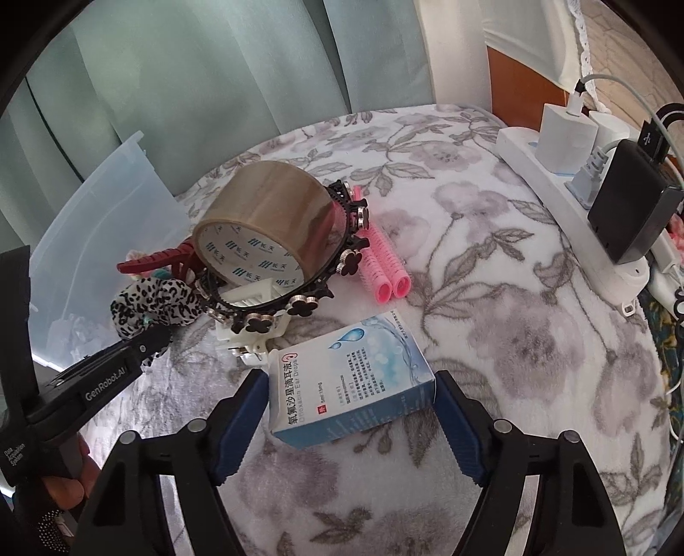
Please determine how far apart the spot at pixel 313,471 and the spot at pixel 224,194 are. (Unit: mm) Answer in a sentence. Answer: As the crow flies, the spot at pixel 313,471 to the spot at pixel 224,194 is 167 mm.
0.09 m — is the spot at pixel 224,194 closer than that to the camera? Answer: no
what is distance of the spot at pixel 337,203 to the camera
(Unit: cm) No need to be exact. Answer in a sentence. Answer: The depth of the spot at pixel 337,203 is 17 cm.
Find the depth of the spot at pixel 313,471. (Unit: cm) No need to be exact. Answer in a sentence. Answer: The distance from the camera to the spot at pixel 313,471 is 12 cm.
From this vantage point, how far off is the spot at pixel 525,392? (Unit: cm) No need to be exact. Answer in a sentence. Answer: The distance between the lens and the spot at pixel 525,392 is 11 cm.
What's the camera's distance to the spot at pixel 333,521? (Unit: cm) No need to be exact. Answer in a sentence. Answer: The estimated depth of the spot at pixel 333,521 from the camera is 10 cm.
